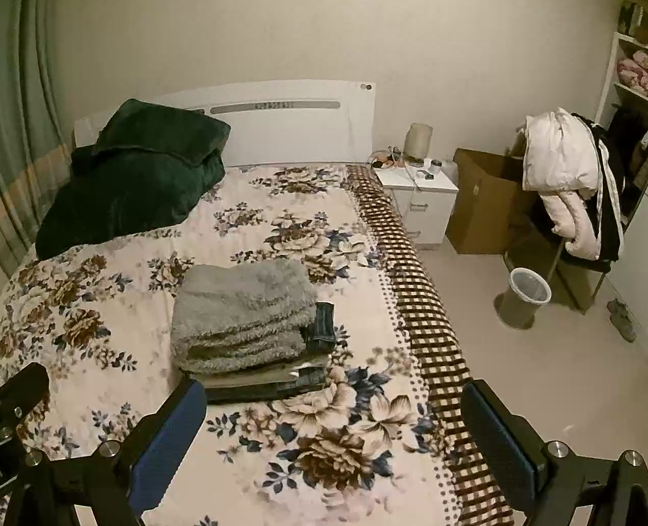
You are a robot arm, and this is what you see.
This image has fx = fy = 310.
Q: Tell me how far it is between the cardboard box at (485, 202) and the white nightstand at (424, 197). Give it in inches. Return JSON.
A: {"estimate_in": 16.4}
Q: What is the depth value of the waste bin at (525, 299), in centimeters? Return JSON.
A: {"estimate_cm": 135.6}
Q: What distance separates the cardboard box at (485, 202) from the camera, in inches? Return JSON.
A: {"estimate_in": 69.7}
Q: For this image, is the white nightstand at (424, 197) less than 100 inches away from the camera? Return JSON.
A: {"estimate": true}
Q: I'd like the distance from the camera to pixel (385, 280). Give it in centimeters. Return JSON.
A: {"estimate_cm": 103.5}
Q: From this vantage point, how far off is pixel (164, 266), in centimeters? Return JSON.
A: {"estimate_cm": 106.7}
